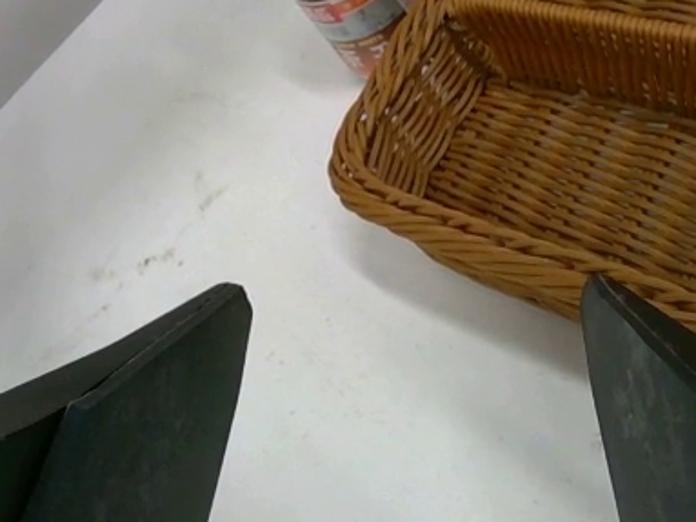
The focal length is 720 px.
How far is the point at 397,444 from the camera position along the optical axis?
0.954 feet

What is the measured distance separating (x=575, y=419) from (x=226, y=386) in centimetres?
16.2

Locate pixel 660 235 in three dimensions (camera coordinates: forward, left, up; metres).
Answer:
(0.264, -0.120, 0.009)

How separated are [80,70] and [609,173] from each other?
43.9 centimetres

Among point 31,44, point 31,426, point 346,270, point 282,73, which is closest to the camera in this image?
point 31,426

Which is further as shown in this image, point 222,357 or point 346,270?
point 346,270

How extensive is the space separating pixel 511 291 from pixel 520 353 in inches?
0.96

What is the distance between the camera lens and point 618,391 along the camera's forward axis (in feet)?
0.383

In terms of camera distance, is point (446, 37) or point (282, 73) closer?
point (446, 37)

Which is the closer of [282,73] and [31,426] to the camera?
[31,426]

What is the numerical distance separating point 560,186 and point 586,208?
0.053ft

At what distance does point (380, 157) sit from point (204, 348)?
0.602 feet

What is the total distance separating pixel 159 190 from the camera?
447 millimetres

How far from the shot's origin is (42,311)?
449mm

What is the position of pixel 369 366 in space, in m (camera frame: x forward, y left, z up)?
(0.313, -0.010, -0.045)

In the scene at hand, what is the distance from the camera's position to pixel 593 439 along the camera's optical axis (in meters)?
0.251

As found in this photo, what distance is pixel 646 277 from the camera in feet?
0.672

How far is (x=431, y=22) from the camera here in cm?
30.2

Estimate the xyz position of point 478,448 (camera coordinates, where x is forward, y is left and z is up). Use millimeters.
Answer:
(272, -50, -70)

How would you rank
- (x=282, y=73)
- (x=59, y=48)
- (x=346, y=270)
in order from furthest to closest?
(x=59, y=48) > (x=282, y=73) > (x=346, y=270)

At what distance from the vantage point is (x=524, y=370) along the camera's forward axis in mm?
275

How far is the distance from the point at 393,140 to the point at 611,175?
9.3 cm

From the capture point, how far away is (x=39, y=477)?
0.258ft
